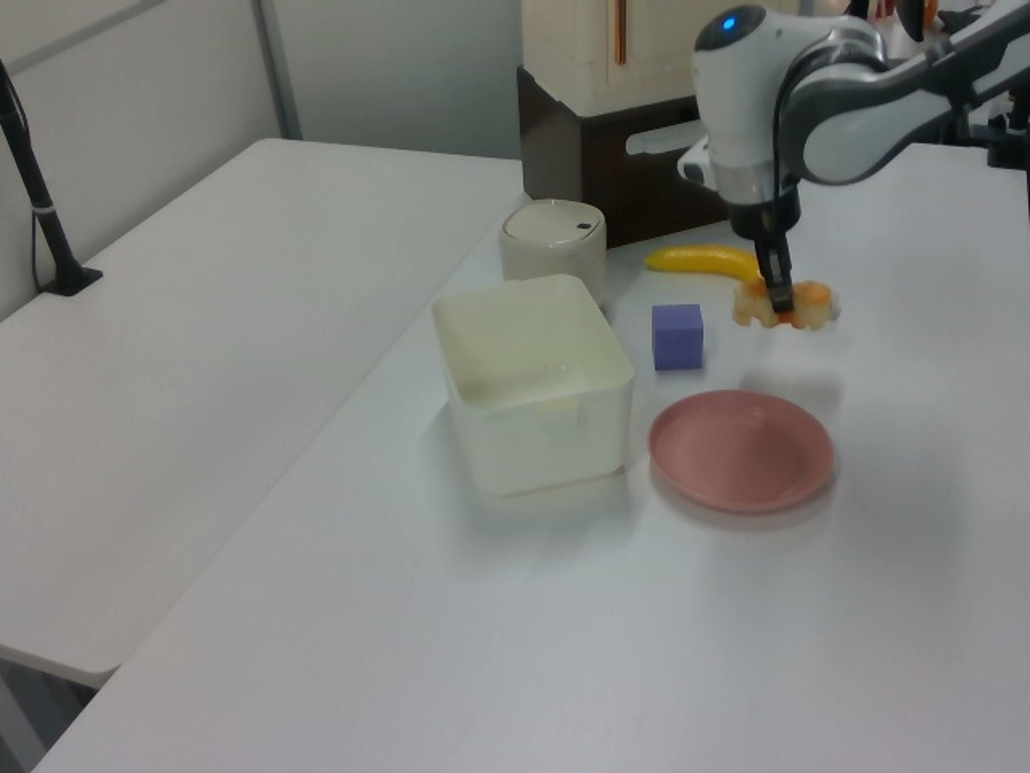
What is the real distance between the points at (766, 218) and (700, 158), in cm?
9.3
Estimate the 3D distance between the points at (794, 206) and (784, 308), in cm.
14.4
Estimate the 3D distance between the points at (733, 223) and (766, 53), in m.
0.202
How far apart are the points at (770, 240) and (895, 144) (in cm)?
21.1
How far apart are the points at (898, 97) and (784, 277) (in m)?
0.262
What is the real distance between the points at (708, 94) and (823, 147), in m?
0.138
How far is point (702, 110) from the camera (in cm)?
96.3
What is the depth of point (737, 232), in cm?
106.3
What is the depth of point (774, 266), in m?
1.059
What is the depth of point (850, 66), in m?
0.864
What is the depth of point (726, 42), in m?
0.902
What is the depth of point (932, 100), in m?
0.824
